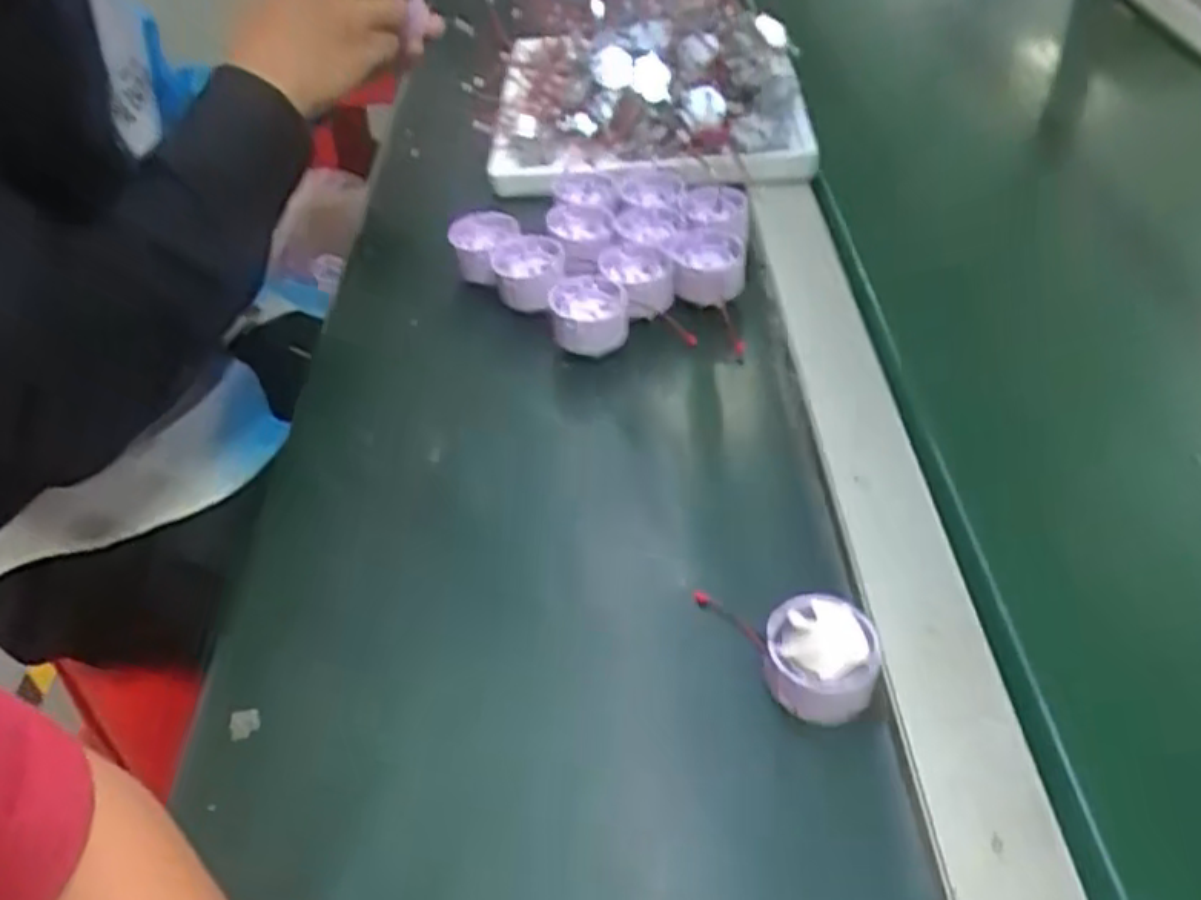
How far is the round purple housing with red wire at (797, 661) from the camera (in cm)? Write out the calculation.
Endpoints: (693, 592), (868, 705)
Actual size ≈ 9.3 cm
Size in the image = √((868 − 693)² + (705 − 592)²) = 208 px
Focal length ≈ 940 px
Distance = focal length × actual size / size in the image = 940 × 9.3 / 208 = 42.0 cm
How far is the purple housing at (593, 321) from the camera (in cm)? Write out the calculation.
Endpoints: (588, 274), (588, 357)
Actual size ≈ 5.1 cm
Size in the image = 357 − 274 = 83 px
Distance = focal length × actual size / size in the image = 940 × 5.1 / 83 = 57.8 cm
